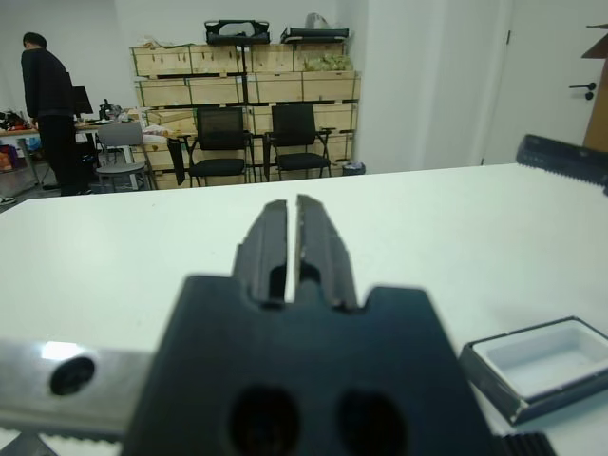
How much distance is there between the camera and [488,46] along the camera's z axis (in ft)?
8.04

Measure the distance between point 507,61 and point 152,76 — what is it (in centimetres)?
334.7

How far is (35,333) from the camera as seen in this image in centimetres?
25.6

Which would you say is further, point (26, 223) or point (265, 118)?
point (265, 118)

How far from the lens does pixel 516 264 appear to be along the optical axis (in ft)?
1.10

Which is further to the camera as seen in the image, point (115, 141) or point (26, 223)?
point (115, 141)

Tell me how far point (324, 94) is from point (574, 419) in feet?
10.95

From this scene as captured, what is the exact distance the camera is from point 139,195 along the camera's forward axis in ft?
2.00

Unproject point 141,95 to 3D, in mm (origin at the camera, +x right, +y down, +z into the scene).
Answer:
(-1565, -1411, 2934)

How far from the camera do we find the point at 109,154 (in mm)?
3114

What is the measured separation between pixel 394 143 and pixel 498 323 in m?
3.04

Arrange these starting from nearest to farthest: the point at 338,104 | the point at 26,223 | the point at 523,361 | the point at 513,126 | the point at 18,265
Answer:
the point at 523,361 < the point at 18,265 < the point at 26,223 < the point at 513,126 < the point at 338,104

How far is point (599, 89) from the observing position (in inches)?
67.36

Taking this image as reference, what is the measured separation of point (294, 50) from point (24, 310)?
336.6 centimetres

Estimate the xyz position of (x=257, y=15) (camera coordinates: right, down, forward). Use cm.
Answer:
(-35.2, -235.2, 306.0)

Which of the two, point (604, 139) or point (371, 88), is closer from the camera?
point (604, 139)

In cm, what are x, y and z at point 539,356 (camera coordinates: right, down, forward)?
(18.6, 9.5, 20.4)

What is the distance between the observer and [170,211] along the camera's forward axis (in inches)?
20.70

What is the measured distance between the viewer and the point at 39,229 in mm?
475

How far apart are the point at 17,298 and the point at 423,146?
10.738 ft

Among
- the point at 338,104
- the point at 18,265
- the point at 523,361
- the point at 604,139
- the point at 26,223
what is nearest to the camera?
the point at 523,361

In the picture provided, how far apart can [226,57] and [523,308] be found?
3.37m

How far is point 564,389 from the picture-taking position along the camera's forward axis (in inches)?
6.40
